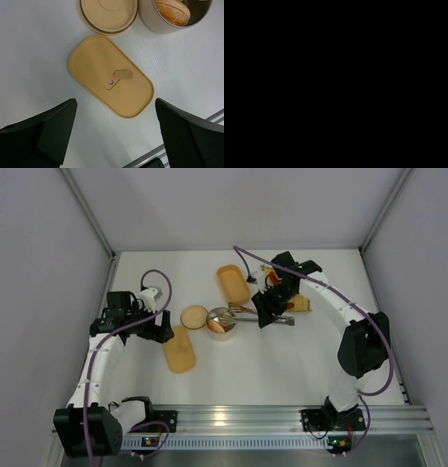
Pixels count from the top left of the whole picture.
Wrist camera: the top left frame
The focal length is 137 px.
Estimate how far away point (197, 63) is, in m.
0.319
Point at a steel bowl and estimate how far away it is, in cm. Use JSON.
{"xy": [150, 21], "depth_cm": 25.9}
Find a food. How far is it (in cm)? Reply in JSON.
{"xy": [173, 10], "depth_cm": 23.1}
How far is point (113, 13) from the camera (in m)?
0.261
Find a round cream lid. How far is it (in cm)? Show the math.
Location: (108, 15)
Endpoints: (83, 18), (135, 18)
Size in pixels = 135 - 83 = 52 px
Physical size ≈ 10.1 cm
Depth = focal length * physical size / size in pixels = 137 * 10.1 / 52 = 26.6 cm
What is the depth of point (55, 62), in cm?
26.0
